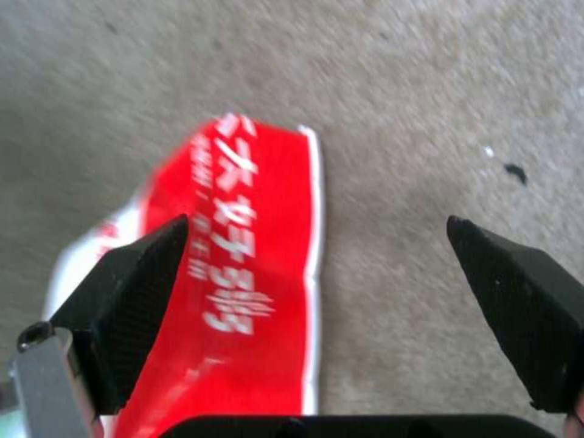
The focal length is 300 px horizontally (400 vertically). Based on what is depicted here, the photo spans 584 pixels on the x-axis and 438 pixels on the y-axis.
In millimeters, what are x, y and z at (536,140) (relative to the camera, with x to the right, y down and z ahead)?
(132, -32, 157)

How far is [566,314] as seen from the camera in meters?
0.071

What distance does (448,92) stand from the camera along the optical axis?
0.158m

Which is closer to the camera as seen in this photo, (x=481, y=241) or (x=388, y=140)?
(x=481, y=241)

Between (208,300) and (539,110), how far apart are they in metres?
0.187

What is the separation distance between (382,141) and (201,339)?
0.118m

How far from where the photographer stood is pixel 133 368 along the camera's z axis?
0.269ft

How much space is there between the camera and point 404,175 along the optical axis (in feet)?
0.515

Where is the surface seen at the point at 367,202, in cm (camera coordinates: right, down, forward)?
(4.1, -0.7, 15.8)

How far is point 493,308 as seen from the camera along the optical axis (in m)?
0.096

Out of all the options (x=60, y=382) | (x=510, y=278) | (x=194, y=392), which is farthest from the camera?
(x=194, y=392)

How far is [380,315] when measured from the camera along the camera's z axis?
15.4cm

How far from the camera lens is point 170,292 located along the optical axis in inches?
4.11

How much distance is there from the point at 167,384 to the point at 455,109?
0.174 metres

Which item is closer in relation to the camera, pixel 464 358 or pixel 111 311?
pixel 111 311

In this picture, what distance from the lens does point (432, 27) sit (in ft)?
0.529
